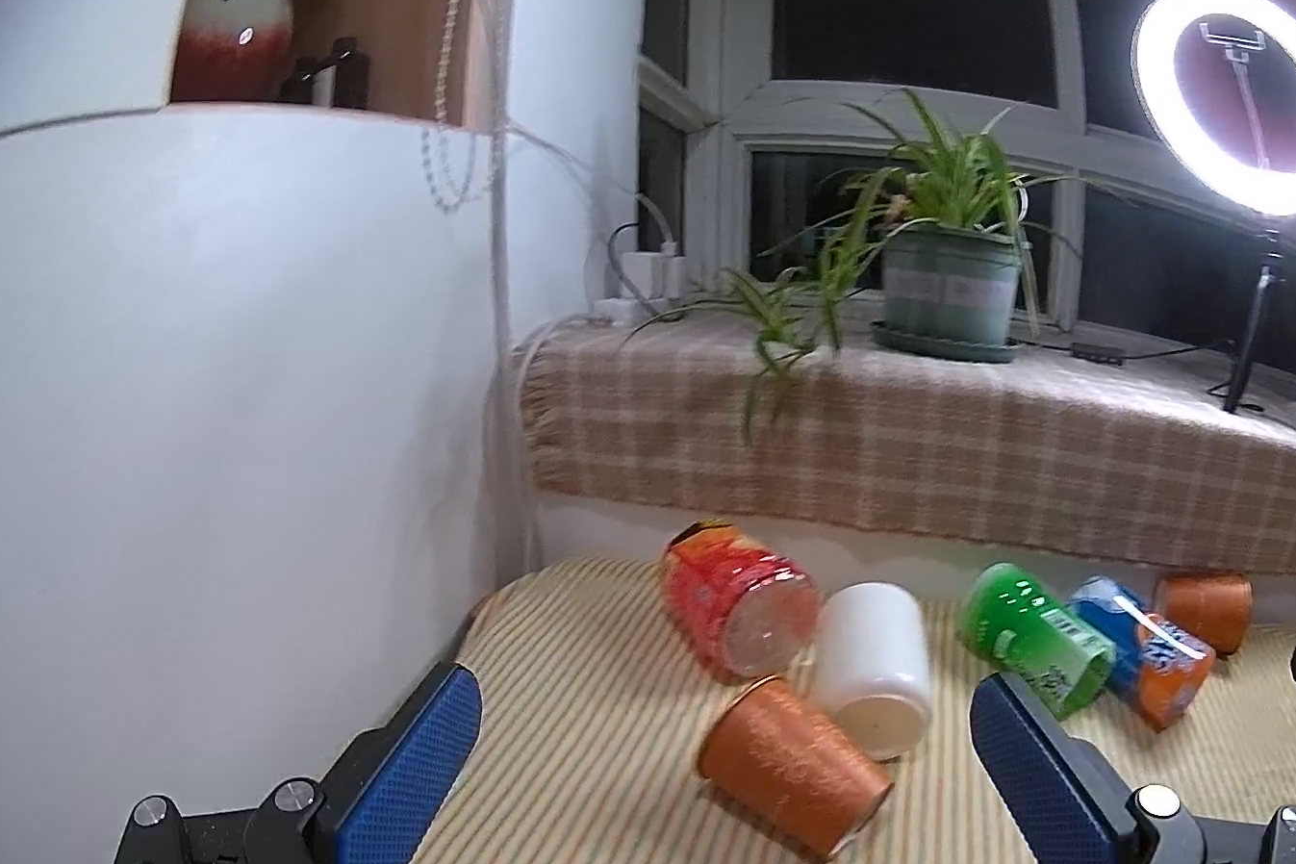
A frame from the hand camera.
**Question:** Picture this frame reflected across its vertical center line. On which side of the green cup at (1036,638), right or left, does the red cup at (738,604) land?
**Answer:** Right

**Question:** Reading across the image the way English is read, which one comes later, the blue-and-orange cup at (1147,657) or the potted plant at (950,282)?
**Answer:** The blue-and-orange cup

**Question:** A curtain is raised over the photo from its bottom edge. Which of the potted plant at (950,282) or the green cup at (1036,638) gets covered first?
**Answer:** The green cup

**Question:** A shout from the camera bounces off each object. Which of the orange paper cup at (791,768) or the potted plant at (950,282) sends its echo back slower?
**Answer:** The potted plant

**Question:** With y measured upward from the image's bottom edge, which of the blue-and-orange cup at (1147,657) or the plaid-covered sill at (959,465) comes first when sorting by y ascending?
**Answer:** The blue-and-orange cup

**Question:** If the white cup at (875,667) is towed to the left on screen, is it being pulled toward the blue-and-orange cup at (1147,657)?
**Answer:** No

